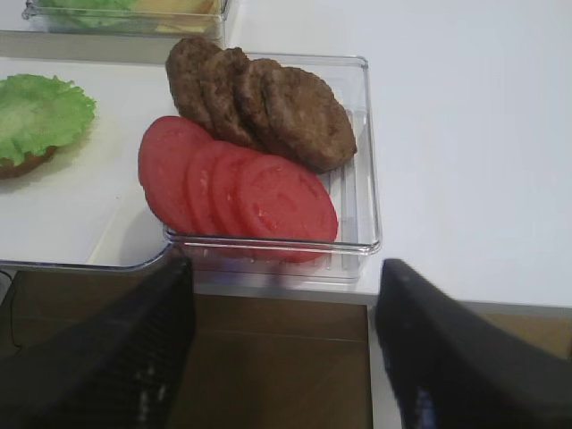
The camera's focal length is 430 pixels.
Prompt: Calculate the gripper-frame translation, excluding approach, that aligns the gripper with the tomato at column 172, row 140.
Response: 7.3 cm to the left, then 0.1 cm up

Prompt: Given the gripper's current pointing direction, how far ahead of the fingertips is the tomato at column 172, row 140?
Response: 17.1 cm

